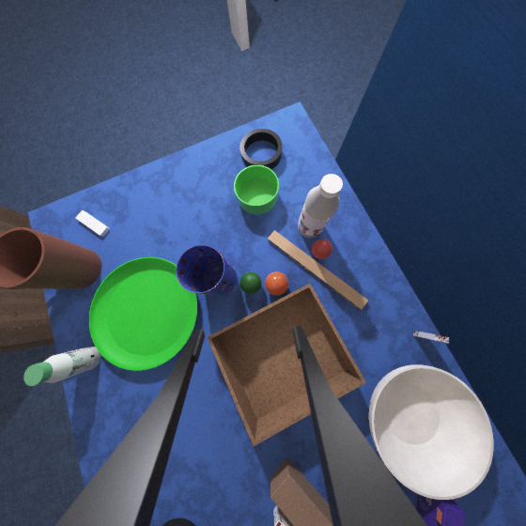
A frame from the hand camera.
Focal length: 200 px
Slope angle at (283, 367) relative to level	0°
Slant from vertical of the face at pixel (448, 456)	52°
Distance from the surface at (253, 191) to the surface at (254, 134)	13.3cm
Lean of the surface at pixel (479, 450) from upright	18°
